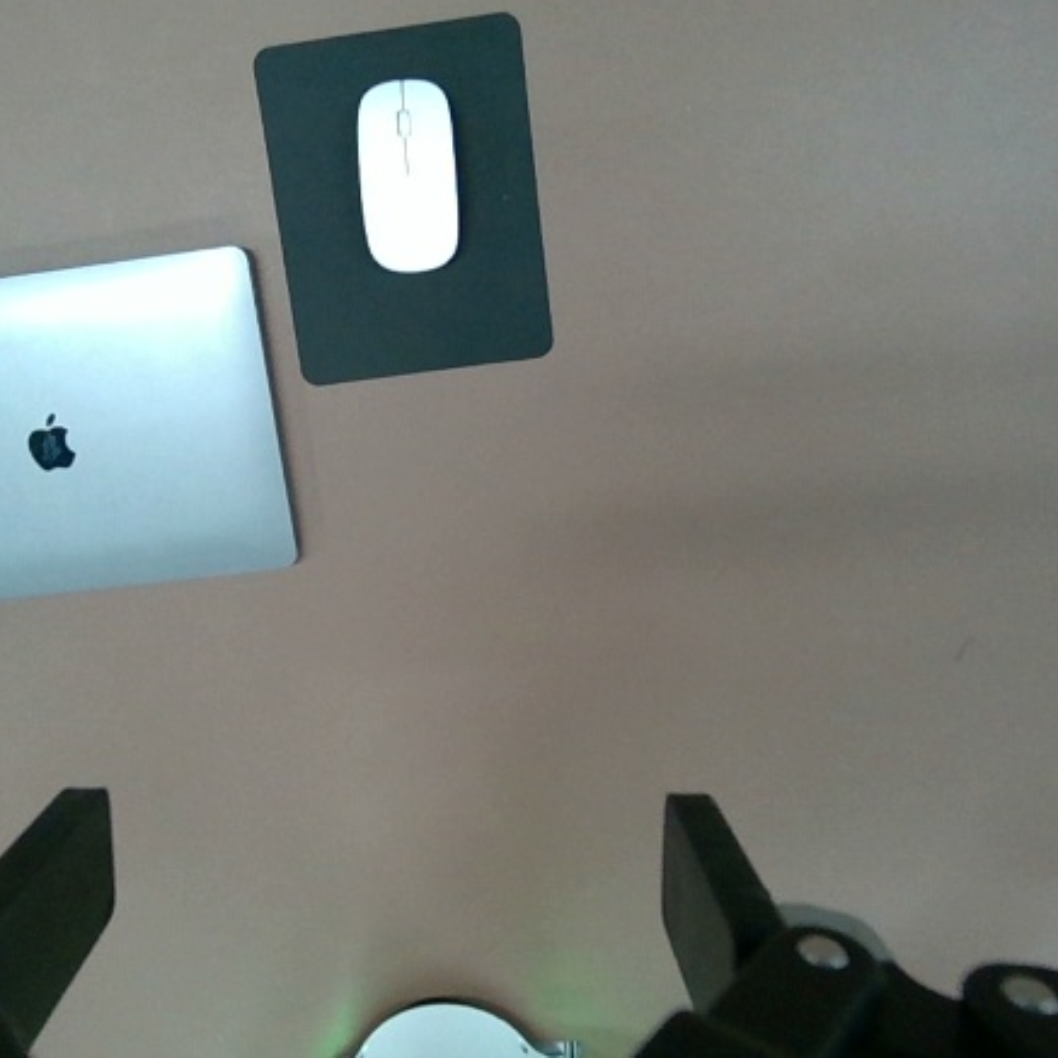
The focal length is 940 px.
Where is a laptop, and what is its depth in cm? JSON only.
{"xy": [54, 429], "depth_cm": 61.5}
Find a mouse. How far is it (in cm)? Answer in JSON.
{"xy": [407, 180], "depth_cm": 56.7}
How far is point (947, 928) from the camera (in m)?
0.70
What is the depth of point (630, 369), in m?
0.61
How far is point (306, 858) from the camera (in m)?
0.69
